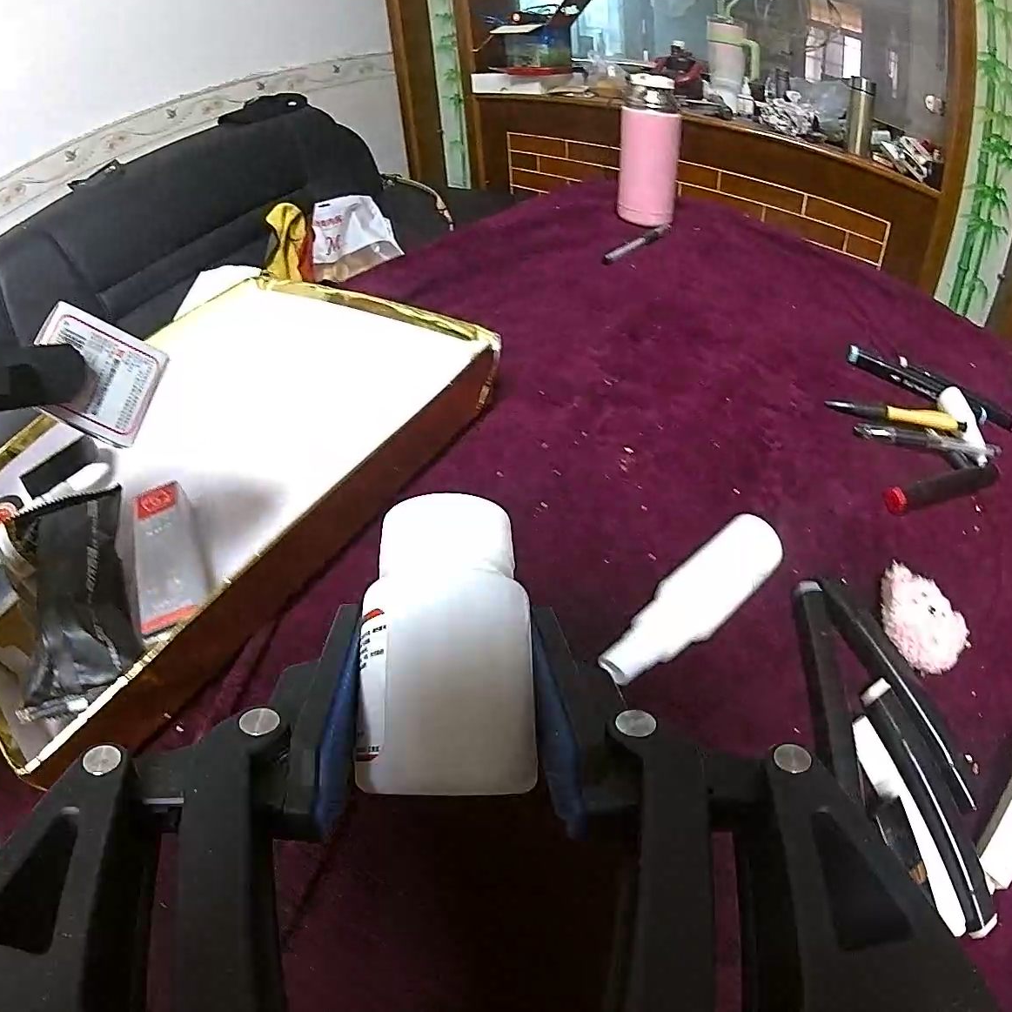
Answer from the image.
Q1. To reach the black foil pouch at x=88, y=640 from the image centre, should the gripper move towards or away from the image's right edge?
A1. Away from.

Q2. If someone pokes the right side of the black foil pouch at x=88, y=640 from the camera's perspective, does it slide closer or farther with respect to the white bottle at x=445, y=723?
A2. Farther.

